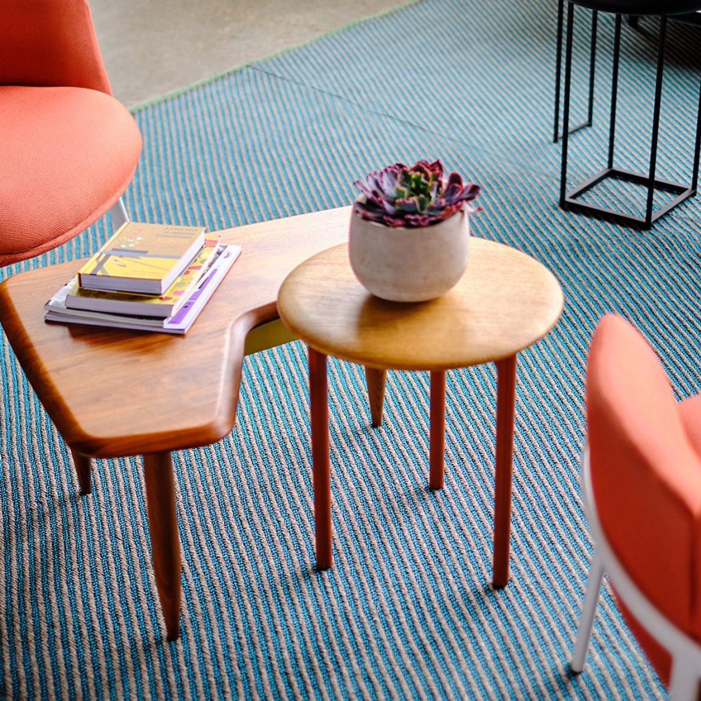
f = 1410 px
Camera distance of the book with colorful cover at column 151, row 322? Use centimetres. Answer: 205.4 cm
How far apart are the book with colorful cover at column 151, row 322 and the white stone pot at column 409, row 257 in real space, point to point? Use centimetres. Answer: 41.4 cm
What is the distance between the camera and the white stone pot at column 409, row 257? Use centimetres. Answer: 188.7 cm
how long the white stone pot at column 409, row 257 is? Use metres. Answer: 0.156 m
